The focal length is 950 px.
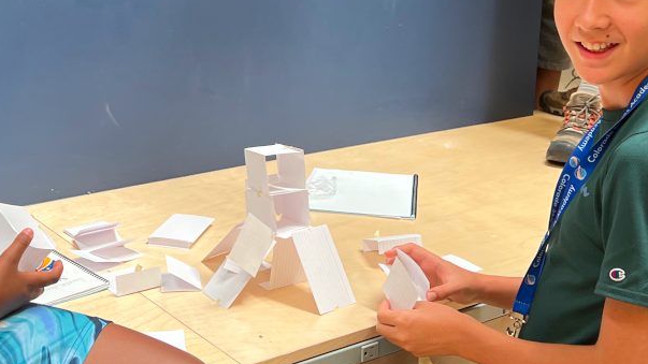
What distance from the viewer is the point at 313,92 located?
2811mm

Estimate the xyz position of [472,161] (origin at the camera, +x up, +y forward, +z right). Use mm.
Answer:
(58, 2811, 426)

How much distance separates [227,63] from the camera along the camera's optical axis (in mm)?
2597

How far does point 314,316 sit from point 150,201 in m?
0.78

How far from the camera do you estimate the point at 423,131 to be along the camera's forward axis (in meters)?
3.15

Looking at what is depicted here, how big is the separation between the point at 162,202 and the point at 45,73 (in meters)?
0.42

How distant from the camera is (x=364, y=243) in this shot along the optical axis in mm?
2072

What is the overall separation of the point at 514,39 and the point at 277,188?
1619 millimetres

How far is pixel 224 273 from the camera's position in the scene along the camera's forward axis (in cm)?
180

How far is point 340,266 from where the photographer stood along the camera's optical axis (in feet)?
5.91

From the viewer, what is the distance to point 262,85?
2.69 metres

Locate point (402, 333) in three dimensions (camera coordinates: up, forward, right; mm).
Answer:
(-242, 1533, 124)

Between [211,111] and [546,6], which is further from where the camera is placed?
[546,6]

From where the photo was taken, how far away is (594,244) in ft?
4.36

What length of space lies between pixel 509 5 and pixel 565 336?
6.71 feet

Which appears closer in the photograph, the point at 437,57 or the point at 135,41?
the point at 135,41

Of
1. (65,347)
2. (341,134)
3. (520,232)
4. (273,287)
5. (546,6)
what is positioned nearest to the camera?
(65,347)

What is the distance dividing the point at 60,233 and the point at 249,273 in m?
0.59

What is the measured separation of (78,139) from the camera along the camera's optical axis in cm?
236

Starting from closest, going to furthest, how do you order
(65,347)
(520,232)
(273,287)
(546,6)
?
(65,347)
(273,287)
(520,232)
(546,6)

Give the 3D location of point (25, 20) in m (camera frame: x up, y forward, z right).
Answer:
(0.38, 2.20, -0.70)

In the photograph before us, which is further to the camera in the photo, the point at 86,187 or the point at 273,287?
the point at 86,187

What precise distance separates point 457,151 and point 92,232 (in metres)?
1.28
